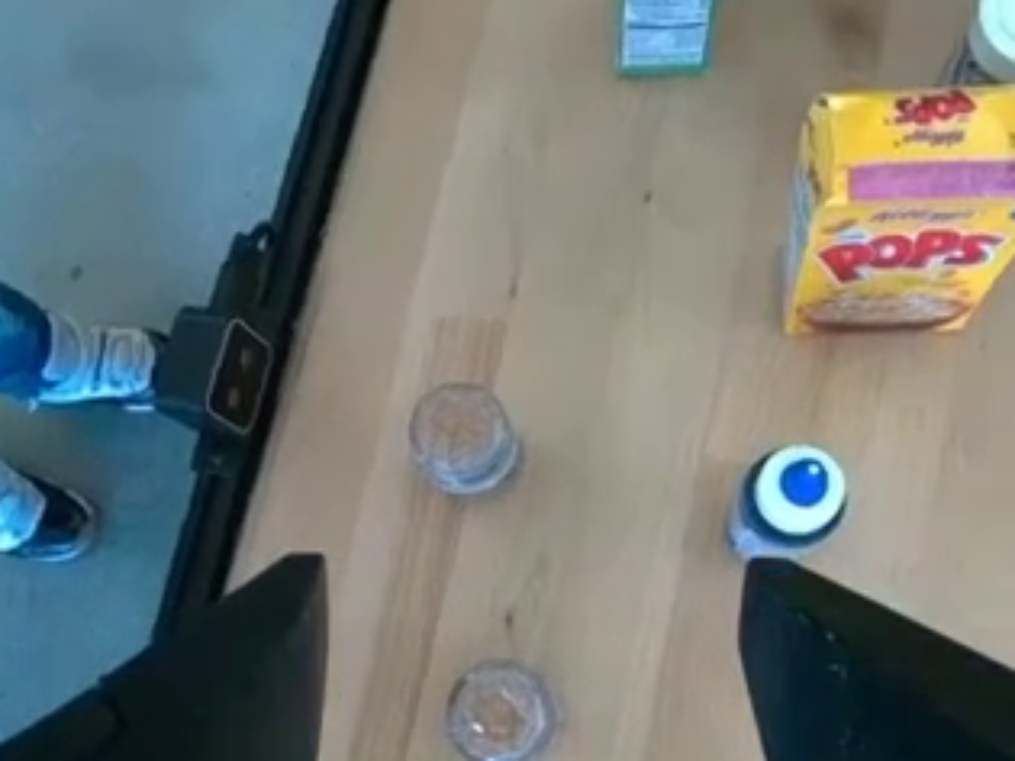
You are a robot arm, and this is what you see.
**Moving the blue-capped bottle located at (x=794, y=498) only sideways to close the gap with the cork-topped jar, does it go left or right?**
Left

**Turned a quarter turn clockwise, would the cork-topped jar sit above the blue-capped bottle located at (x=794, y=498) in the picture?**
Yes

